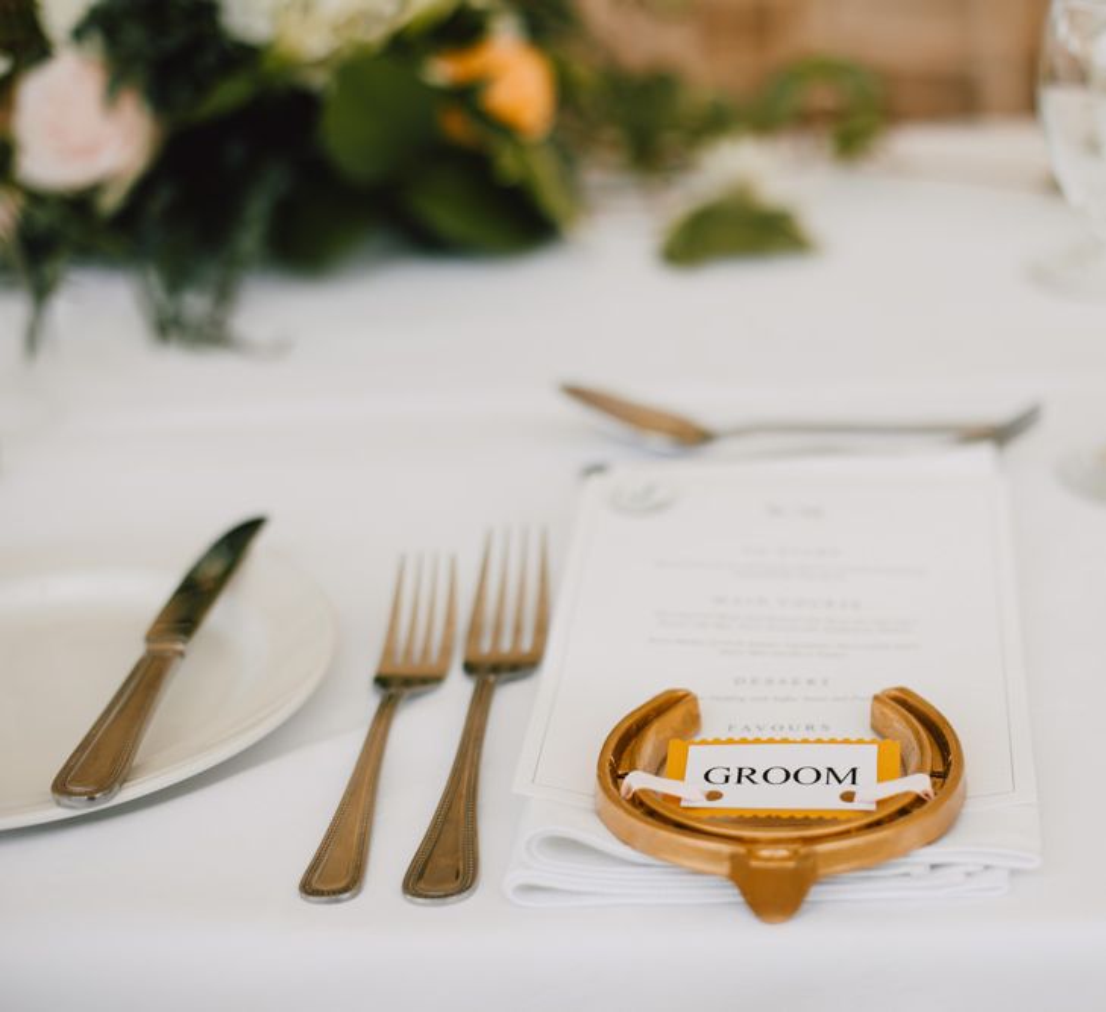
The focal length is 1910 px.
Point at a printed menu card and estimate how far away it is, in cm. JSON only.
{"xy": [791, 625], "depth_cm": 66.9}
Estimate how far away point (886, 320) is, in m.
0.990
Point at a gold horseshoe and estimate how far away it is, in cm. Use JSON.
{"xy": [779, 841], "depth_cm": 54.6}
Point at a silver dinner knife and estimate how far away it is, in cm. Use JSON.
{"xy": [147, 678], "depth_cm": 65.1}
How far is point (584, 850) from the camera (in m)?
0.580
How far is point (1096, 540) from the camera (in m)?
0.734
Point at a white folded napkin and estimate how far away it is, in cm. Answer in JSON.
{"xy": [631, 876], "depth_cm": 57.0}
